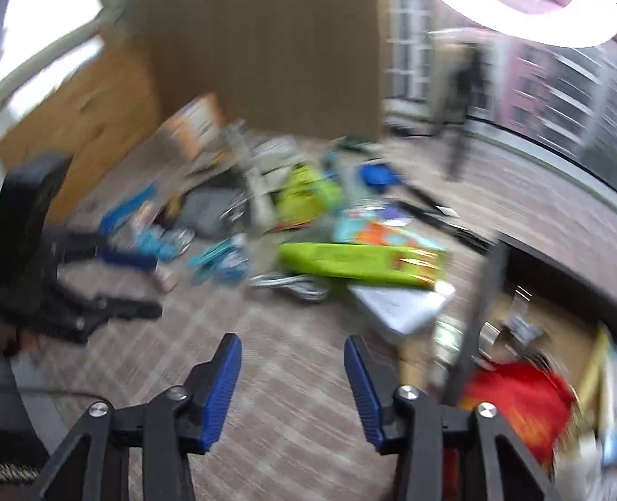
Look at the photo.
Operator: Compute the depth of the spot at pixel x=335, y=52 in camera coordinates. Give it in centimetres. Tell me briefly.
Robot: Roughly 31.7 cm.
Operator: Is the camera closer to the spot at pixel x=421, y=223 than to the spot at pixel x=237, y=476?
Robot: nope
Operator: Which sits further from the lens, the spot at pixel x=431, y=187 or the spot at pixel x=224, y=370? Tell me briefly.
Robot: The spot at pixel x=431, y=187 is deeper.
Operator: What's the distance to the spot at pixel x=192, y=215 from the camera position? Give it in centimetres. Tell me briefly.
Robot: Roughly 33.4 cm.
